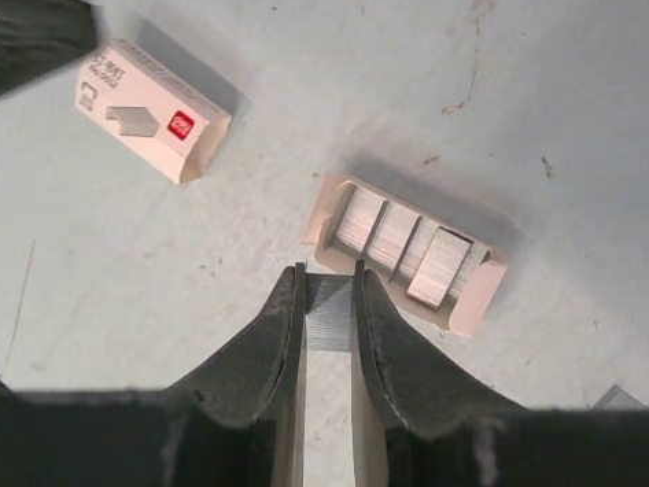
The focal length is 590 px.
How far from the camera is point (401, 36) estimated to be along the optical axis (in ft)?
0.634

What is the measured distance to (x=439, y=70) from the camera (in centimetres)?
19.2

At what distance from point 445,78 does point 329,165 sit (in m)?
0.050

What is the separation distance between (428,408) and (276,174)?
0.523 feet

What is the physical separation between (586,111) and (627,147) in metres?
0.016

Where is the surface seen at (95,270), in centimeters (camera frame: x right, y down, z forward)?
(-9.9, 1.2, 25.8)

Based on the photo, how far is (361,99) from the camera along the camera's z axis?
20.3 cm

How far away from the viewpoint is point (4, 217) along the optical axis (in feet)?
0.886

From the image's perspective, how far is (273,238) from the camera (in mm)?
225

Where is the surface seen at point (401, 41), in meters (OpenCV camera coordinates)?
(0.026, -0.067, 0.194)

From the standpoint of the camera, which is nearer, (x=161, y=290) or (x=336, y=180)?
(x=336, y=180)

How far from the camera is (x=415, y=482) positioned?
0.044 meters

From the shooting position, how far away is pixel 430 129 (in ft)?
0.646

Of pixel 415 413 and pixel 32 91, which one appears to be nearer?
pixel 415 413

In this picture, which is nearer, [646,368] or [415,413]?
[415,413]

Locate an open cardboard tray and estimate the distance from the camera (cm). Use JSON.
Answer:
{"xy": [485, 290], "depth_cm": 18.9}

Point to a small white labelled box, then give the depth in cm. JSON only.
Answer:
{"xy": [152, 129], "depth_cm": 21.0}

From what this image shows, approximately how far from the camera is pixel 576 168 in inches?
7.23
